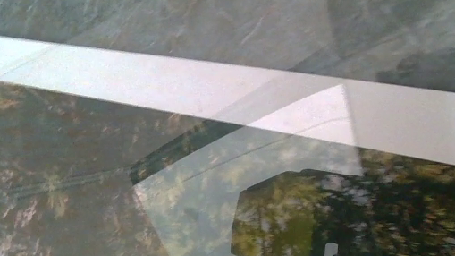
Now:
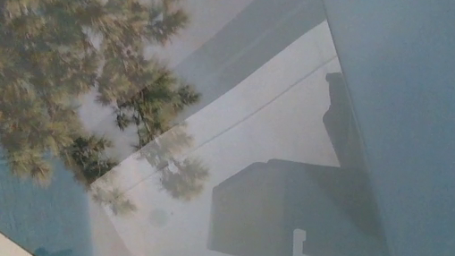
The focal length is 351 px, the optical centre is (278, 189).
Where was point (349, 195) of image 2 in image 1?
out of view
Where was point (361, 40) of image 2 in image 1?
out of view
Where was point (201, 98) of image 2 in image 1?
out of view
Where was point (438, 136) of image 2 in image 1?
out of view
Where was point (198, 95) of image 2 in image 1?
out of view
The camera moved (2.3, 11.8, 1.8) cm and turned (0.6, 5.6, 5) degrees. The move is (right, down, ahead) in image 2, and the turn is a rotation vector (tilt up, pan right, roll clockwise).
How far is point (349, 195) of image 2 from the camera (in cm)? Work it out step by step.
Same point in image 1: out of view, so can't triangulate
Depth ≈ 10.0 cm
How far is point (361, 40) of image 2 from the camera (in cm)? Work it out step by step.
Same point in image 1: out of view, so can't triangulate
Depth ≈ 8.9 cm
